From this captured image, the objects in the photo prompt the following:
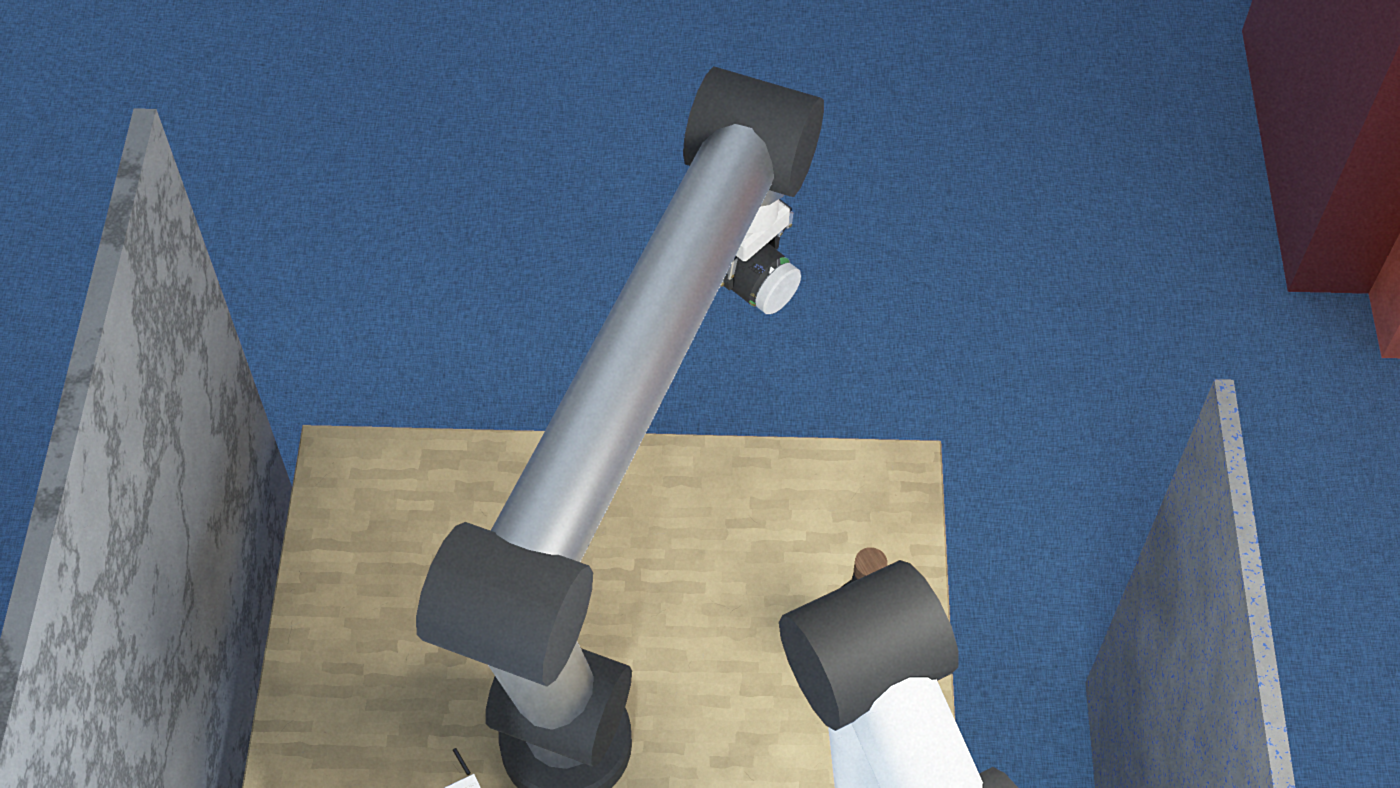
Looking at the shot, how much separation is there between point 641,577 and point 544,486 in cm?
48.7

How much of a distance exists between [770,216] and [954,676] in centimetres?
97.6

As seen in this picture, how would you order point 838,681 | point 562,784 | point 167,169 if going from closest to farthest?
point 838,681 < point 167,169 < point 562,784

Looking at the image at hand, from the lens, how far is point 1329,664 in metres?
2.633

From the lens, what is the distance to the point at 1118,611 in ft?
7.913

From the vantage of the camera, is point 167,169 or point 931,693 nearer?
point 931,693

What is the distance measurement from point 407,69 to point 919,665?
2.091 metres

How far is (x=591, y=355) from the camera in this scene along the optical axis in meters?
1.601

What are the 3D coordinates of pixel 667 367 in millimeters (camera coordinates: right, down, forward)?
(-28, -23, 1607)

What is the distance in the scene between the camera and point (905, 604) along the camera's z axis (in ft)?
4.612

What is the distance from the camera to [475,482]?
6.676ft

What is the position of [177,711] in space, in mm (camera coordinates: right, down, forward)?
(-491, 298, 1764)

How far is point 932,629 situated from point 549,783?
557mm

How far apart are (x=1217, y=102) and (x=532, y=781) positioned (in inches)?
76.35

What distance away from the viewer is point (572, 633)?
149.3 cm

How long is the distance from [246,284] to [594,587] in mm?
1245

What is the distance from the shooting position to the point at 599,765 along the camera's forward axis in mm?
1823

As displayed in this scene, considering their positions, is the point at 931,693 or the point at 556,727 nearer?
the point at 931,693

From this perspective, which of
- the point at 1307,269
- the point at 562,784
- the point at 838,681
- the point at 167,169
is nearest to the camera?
the point at 838,681

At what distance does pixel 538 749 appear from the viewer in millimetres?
1801

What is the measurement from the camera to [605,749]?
1781 millimetres

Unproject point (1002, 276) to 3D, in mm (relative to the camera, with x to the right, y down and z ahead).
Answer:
(483, -188, 2997)

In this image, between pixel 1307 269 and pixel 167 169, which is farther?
pixel 1307 269
